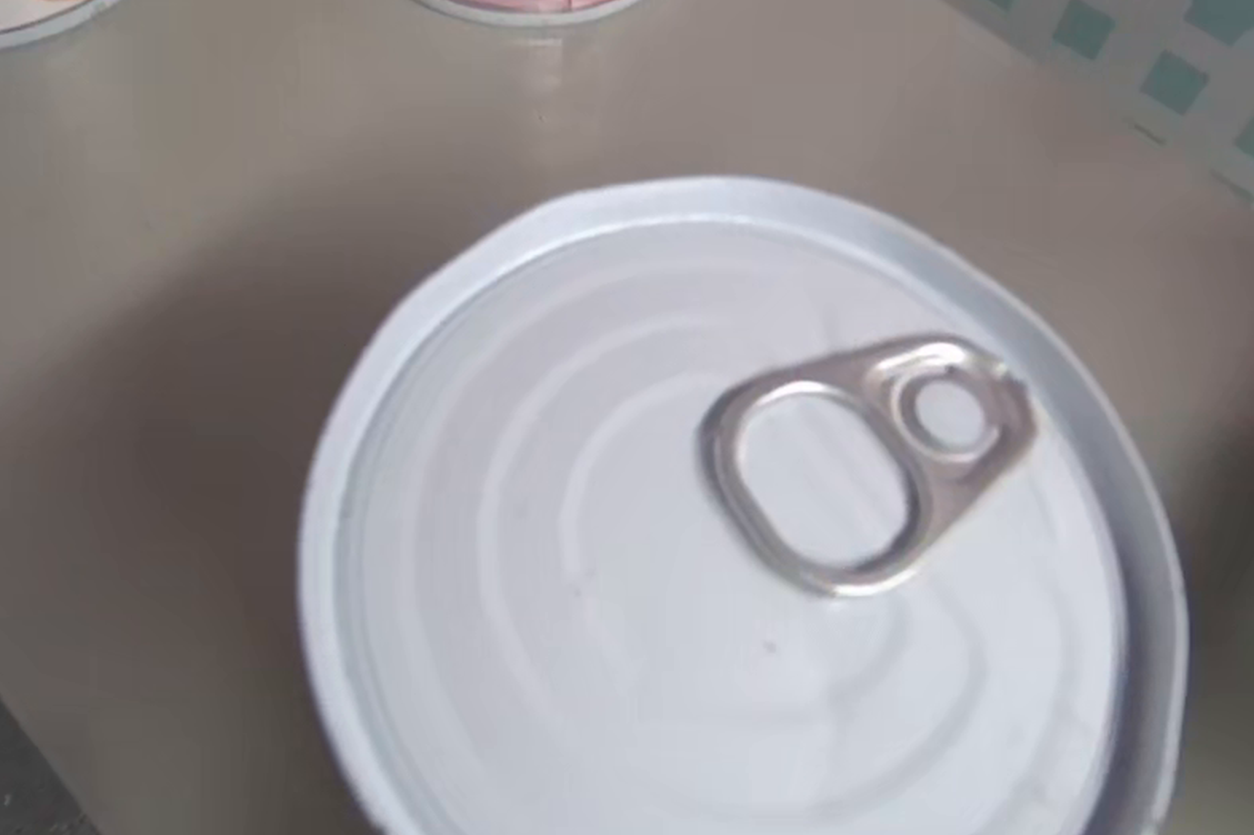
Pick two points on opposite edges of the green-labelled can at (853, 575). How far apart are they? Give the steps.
Actual size ≈ 7.5 cm
Opposite edges: (321, 719), (1156, 494)
Size in the image = √((1156 - 321)² + (719 - 494)²) = 865 px
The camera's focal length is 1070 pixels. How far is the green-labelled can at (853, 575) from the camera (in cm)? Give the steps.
Distance = focal length · actual size / size in the image = 1070 · 7.5 / 865 = 9.3 cm
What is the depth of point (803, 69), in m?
0.214
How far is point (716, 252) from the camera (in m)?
0.108
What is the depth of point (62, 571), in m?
0.148
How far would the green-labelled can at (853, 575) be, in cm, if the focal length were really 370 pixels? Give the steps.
Distance = focal length · actual size / size in the image = 370 · 7.5 / 865 = 3.2 cm
